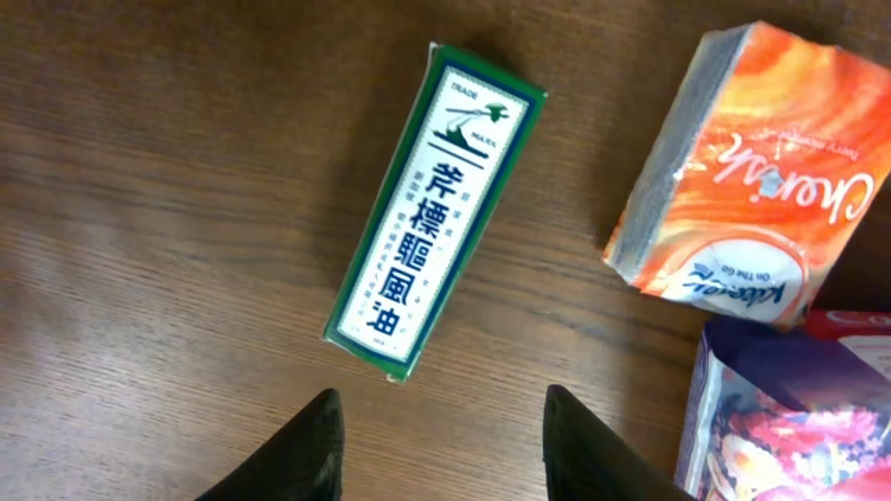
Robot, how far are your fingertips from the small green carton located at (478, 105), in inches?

Close to 3.0 in.

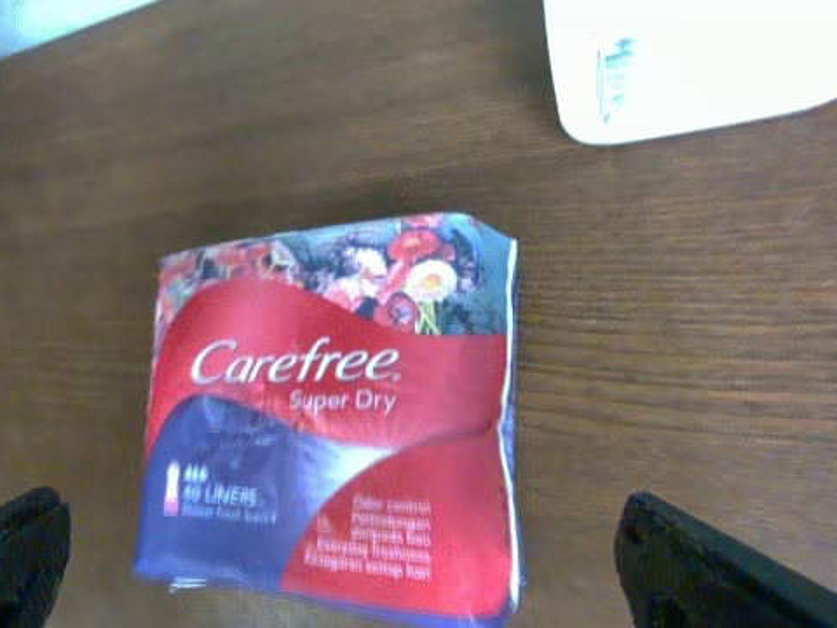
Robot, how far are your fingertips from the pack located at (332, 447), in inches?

Close to 2.9 in.

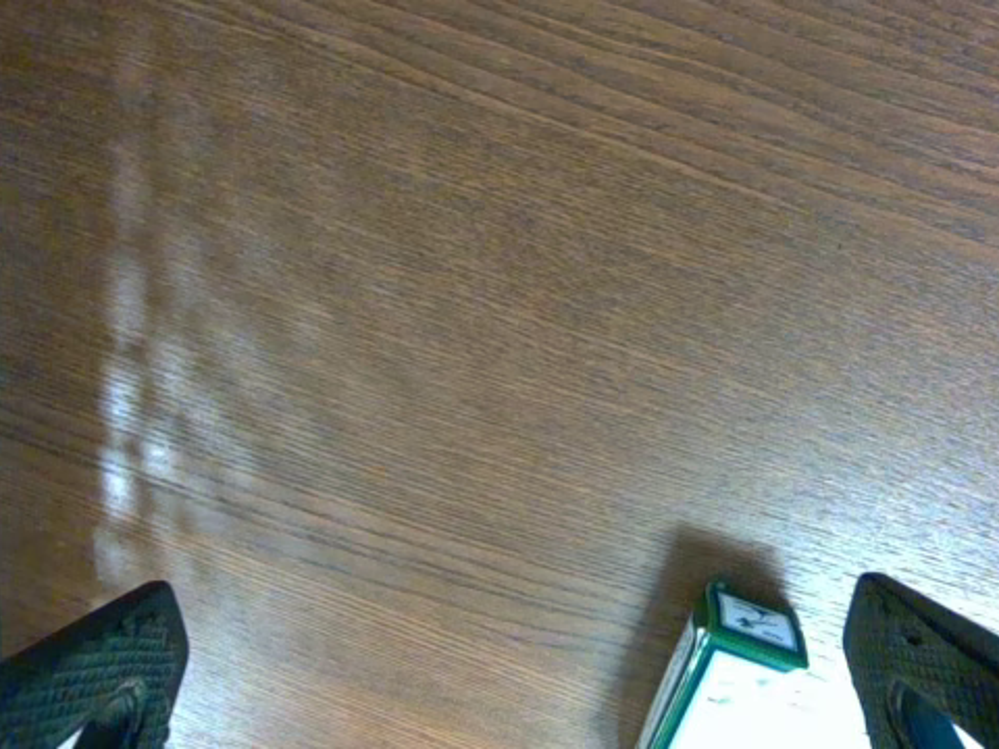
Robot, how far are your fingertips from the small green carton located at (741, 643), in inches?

Close to 5.3 in.

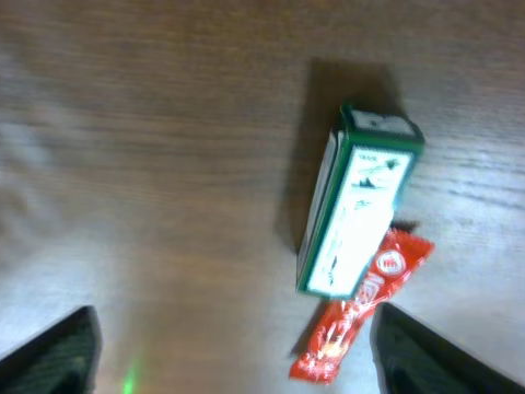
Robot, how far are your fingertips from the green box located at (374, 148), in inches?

Close to 3.4 in.

